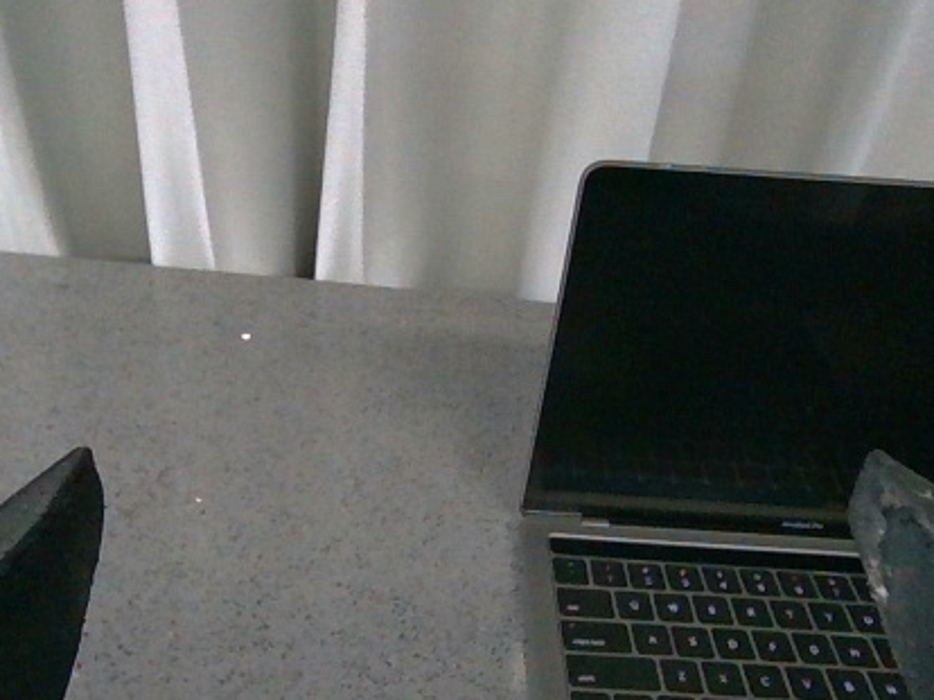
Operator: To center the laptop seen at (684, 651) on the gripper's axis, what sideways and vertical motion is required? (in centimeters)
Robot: right by 12.8, down by 27.5
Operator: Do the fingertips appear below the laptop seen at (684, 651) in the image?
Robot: nope
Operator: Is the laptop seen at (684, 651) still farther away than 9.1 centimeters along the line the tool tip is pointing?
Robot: yep
